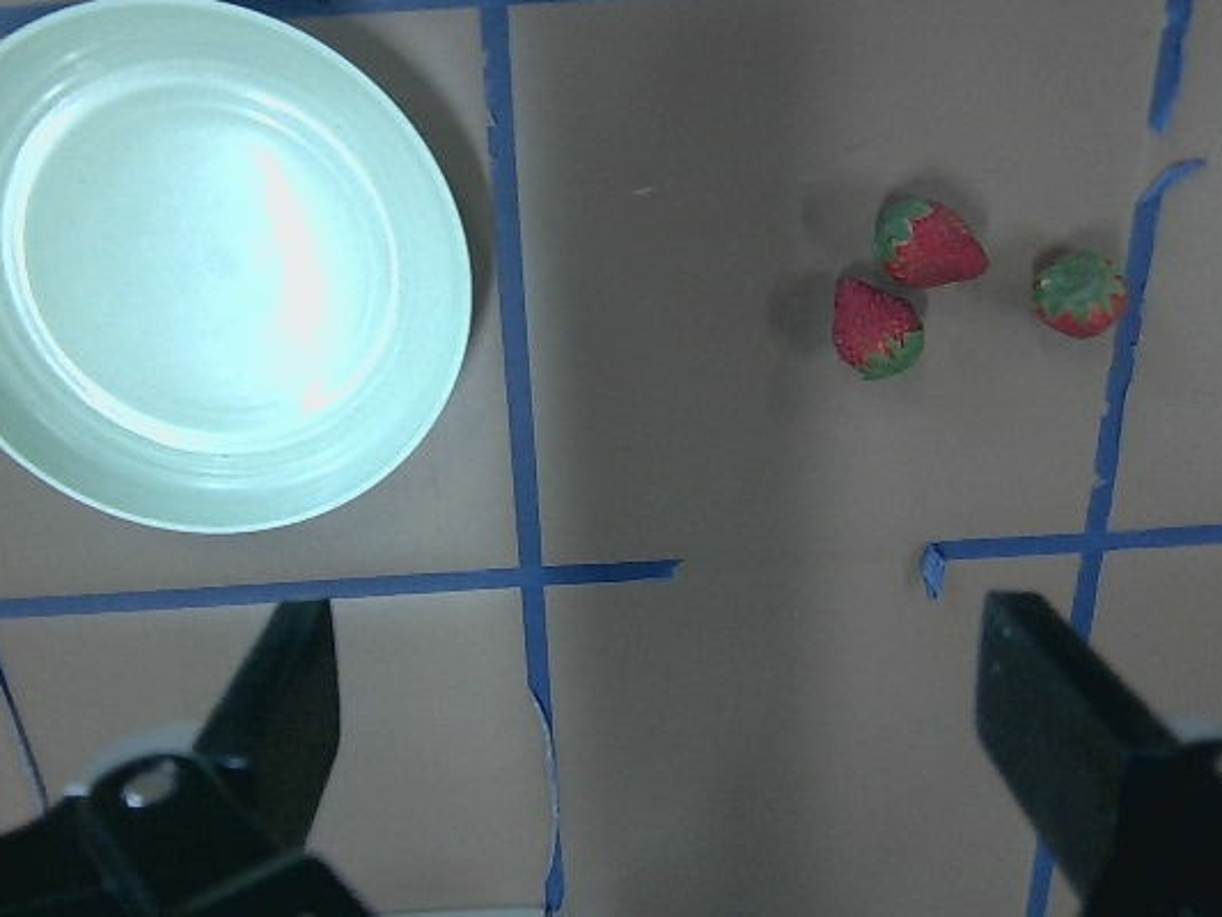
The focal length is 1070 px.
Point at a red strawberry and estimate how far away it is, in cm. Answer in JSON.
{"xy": [929, 246], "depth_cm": 37.5}
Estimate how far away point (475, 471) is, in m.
0.436
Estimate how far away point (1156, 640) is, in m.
0.477
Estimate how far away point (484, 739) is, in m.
0.488
